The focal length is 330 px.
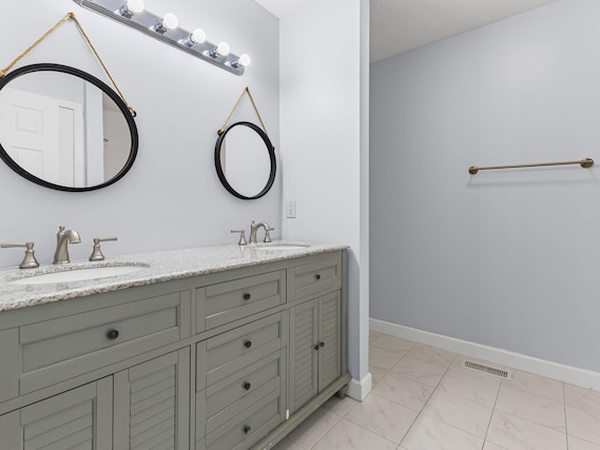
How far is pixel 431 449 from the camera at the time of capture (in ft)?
4.81

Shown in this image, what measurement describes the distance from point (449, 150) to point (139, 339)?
7.84 ft

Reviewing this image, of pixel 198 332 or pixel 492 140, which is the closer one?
pixel 198 332

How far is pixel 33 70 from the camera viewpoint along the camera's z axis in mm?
1178

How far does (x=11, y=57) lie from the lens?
1140mm

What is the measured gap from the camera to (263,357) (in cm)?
134

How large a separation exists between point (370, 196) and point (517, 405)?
1.76 meters

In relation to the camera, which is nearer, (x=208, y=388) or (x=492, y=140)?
(x=208, y=388)

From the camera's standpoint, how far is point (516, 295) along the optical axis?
7.34 ft

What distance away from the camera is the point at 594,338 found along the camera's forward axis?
197 centimetres

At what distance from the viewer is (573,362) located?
2040 millimetres

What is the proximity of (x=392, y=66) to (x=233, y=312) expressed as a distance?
2.47 meters

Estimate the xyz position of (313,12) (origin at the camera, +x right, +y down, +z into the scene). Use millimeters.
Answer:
(84, -1315, 2028)

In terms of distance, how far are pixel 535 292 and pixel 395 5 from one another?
208cm

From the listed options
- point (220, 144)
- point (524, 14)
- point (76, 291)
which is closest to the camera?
point (76, 291)

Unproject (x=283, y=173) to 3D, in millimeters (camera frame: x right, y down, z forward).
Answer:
(-114, -348, 2210)

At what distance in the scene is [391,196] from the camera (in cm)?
278

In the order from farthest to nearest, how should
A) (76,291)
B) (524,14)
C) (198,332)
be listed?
(524,14) > (198,332) > (76,291)

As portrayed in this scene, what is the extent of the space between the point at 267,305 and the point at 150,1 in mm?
1483

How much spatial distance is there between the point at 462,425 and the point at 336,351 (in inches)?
27.4

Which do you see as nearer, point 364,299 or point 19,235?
point 19,235

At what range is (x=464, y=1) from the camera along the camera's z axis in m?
2.06

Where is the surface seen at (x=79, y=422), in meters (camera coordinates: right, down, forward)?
(-0.56, 0.50, 0.83)
